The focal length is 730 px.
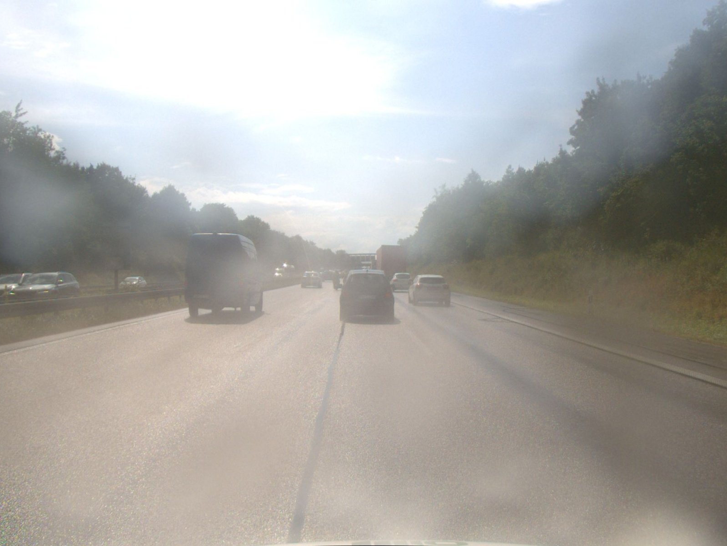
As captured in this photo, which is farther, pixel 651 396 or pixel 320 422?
pixel 651 396

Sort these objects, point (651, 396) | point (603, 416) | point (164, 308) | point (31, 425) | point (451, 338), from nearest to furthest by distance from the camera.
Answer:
point (31, 425)
point (603, 416)
point (651, 396)
point (451, 338)
point (164, 308)

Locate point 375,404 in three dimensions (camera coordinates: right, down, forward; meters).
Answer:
(0.14, 1.43, 8.41)

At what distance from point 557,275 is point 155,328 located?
106 ft

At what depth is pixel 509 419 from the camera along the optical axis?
7635 mm

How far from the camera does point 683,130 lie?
36769 mm

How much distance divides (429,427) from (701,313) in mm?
20097

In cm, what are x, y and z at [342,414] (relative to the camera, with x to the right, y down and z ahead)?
(-22, 145, 793)

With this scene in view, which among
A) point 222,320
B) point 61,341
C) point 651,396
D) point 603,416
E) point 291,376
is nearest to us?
point 603,416

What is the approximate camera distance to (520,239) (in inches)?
2619

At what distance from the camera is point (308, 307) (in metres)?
30.8

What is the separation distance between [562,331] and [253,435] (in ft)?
46.3

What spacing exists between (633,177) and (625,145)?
17.2ft

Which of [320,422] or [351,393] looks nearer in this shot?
[320,422]

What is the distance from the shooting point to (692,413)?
799cm

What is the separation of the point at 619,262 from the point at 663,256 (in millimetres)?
4754

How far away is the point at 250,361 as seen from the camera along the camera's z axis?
40.9ft

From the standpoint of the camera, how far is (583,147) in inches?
1918

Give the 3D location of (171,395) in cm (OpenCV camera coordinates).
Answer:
(-233, 141, 893)

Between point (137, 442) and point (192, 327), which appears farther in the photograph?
point (192, 327)

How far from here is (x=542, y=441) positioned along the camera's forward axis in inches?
266

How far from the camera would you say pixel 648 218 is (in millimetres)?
41687

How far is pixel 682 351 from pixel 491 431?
9.06 meters
